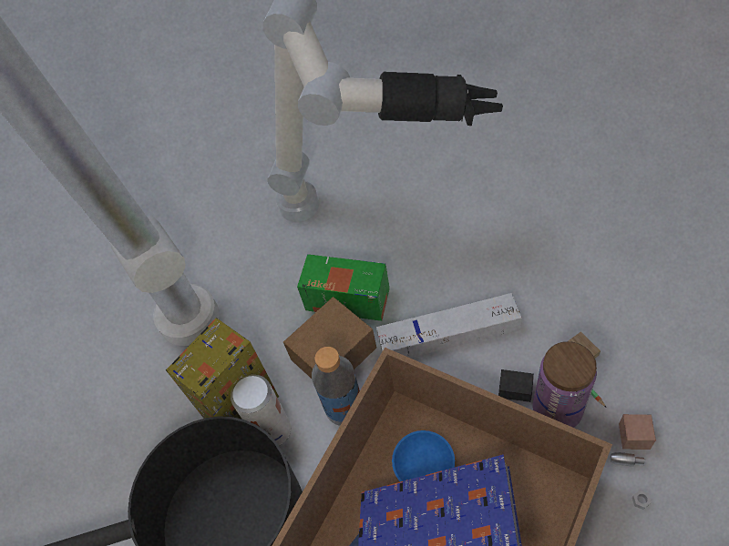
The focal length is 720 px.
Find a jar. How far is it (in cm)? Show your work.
Position in the image: (565, 382)
Opposite edges: (539, 372), (591, 391)
Span in the image = √((591 - 539)² + (391 - 372)²) = 55 px
True span ≈ 6.5 cm
Depth = focal length × true span / span in the image = 720 × 6.5 / 55 = 85.1 cm
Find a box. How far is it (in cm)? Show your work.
Position in the image: (451, 327)
Opposite edges: (380, 345), (519, 310)
Span in the image = √((519 - 380)² + (345 - 310)²) = 143 px
True span ≈ 20.7 cm
Depth = focal length × true span / span in the image = 720 × 20.7 / 143 = 104.2 cm
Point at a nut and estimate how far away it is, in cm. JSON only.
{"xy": [644, 496], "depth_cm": 91.5}
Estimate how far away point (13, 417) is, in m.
1.087
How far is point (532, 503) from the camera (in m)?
0.929
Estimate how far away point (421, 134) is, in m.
1.309
